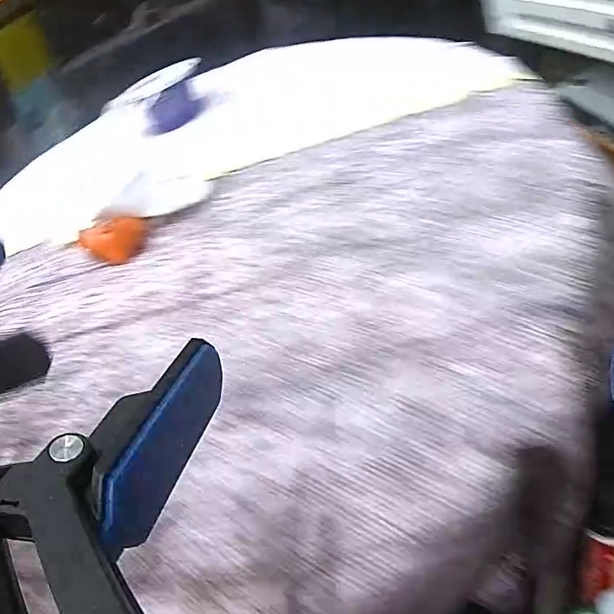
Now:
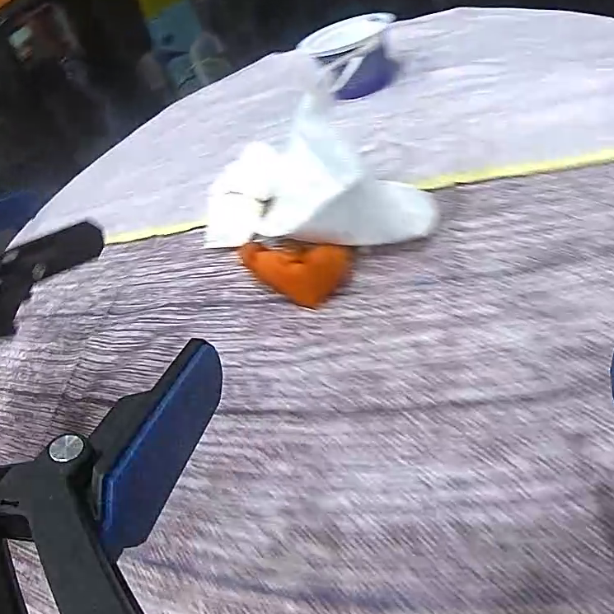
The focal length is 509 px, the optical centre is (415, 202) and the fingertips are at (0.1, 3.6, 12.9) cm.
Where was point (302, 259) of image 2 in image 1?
[109, 229]
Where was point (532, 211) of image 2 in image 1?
[276, 178]
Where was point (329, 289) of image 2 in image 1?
[131, 249]
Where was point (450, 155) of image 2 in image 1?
[227, 155]
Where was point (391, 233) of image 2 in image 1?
[173, 205]
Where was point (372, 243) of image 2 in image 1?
[159, 214]
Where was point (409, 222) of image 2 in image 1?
[188, 196]
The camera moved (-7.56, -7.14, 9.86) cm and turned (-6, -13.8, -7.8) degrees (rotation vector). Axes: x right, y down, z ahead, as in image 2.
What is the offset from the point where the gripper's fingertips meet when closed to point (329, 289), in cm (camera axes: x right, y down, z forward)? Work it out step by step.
Match in image 1: (131, 249)
Lens distortion: large, but it mostly cancels out here
With the camera's turn undone = (131, 249) rotated by (6, 13.8, 7.8) degrees = (275, 166)
Disparity in y = 166 − 289 = -123 px
Pixels from centre = 166 − 202 = -36 px
Depth = (focal length × move down − pixels from centre × move ahead) ÷ disparity = (509 × (-7.14) − (-36) × 9.86) ÷ (-123) = (-3634.26 − (-354.96)) ÷ (-123) = -3279.3 ÷ (-123) = 26.7 cm
Right of the camera ≈ -4.6 cm
Down from the camera ≈ 4.7 cm
From the fingertips = (right, down, depth) − fingertips = (-4.6, 4.7, 26.7) − (0.1, 3.6, 12.9) = (-4.7, 1.1, 13.8) cm
Between the fingers? no
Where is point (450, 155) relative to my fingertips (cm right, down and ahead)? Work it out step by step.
Match in image 1: (227, 155)
Lens distortion: too large to triangulate
Estimated depth ≈ 35.5 cm
Right of the camera = (x − centre x) × depth ÷ focal length = (450 − 415) × 35.5 ÷ 509 = 2.4 cm
Down from the camera = (y − centre y) × depth ÷ focal length = (155 − 202) × 35.5 ÷ 509 = -3.3 cm
From the fingertips = (right, down, depth) − fingertips = (2.4, -3.3, 35.5) − (0.1, 3.6, 12.9) = (2.3, -6.9, 22.6) cm
Between the fingers? no
